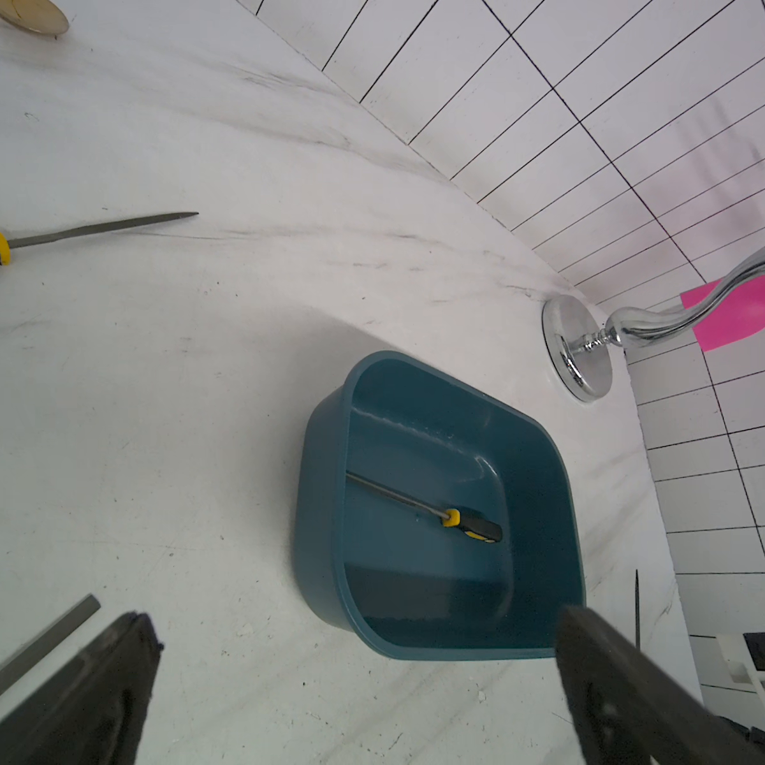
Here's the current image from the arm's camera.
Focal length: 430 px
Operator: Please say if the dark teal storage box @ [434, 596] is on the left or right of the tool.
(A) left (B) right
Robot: B
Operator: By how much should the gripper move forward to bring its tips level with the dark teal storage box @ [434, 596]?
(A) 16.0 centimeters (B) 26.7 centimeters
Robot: A
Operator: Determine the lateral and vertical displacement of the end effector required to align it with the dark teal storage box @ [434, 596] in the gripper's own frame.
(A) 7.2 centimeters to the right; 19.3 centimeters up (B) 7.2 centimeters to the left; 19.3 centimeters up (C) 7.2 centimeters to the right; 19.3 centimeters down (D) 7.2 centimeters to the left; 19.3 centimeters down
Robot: C
